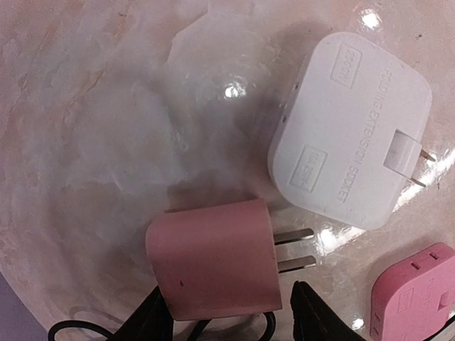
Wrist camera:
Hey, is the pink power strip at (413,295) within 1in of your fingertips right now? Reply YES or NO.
NO.
